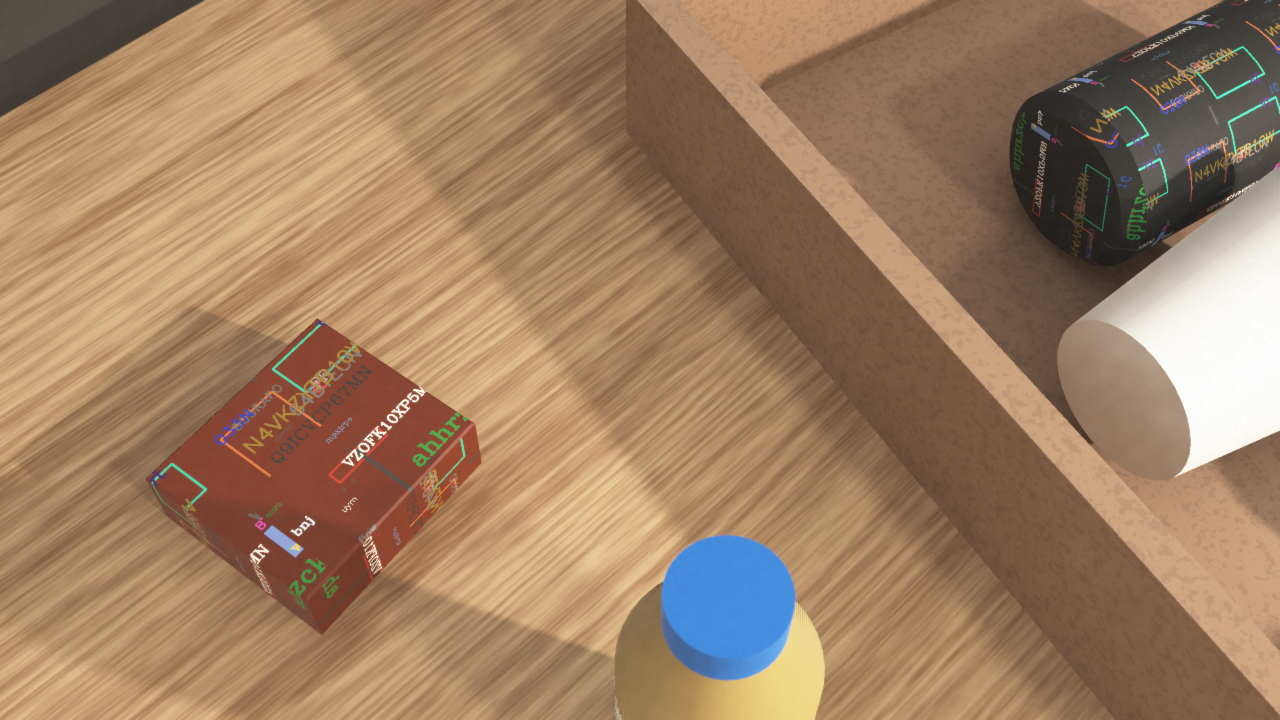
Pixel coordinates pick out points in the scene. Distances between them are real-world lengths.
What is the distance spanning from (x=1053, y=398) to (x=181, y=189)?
0.338 metres

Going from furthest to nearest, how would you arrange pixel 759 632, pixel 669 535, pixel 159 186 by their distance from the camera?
pixel 159 186 > pixel 669 535 > pixel 759 632

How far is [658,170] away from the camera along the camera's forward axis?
0.565 meters

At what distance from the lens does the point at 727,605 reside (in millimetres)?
320

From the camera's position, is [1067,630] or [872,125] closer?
[1067,630]

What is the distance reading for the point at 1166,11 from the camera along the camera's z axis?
61.3 centimetres

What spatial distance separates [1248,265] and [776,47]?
206 mm

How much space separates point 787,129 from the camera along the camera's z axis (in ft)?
1.563

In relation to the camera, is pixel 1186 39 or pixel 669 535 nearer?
pixel 669 535

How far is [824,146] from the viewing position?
0.569 meters

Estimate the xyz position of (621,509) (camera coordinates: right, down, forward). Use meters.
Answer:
(-0.006, 0.050, 0.481)

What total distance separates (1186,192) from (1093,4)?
153 mm

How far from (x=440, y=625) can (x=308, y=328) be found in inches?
4.40

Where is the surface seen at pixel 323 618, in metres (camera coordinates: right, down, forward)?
(-0.099, 0.081, 0.449)

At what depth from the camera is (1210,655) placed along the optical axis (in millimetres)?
380

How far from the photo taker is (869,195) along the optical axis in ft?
1.819

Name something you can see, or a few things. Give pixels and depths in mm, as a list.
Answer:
- bottle (719, 641): 316 mm

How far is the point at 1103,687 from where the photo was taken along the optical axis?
43.9 centimetres
